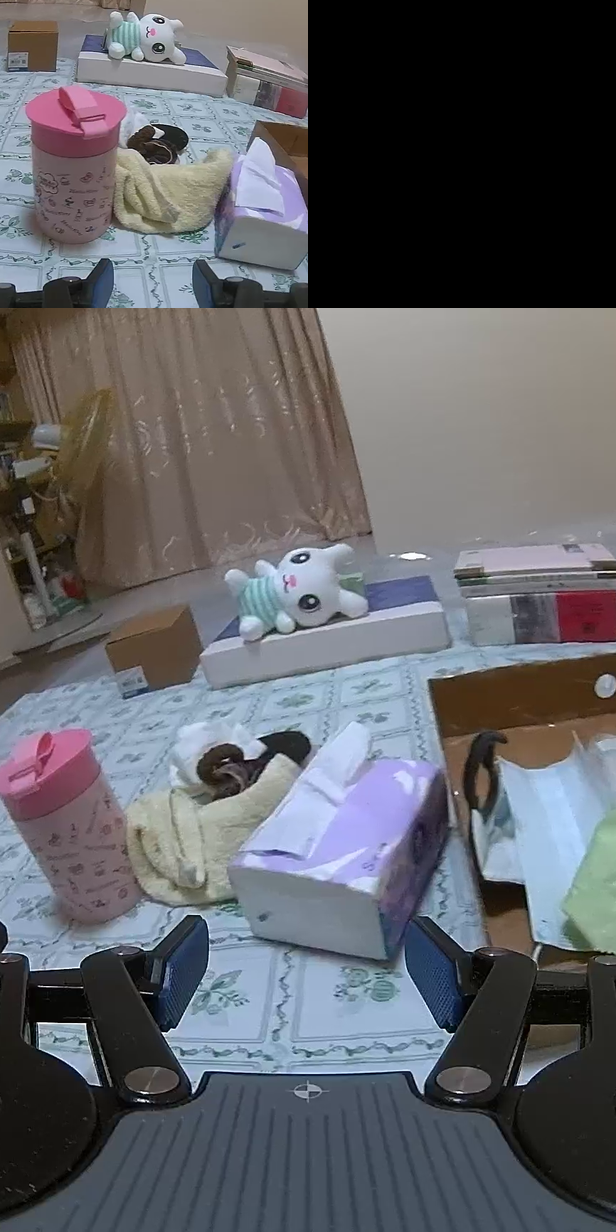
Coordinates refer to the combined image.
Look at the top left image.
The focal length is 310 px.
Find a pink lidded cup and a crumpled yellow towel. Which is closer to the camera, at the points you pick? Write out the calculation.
Pink lidded cup: at (74, 165), depth ~ 25.6 cm
Crumpled yellow towel: at (162, 193), depth ~ 33.8 cm
Compare the depths: 25.6 < 33.8
Closer to the camera: pink lidded cup
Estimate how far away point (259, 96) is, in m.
0.741
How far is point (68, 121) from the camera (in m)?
0.242
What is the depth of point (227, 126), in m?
0.605
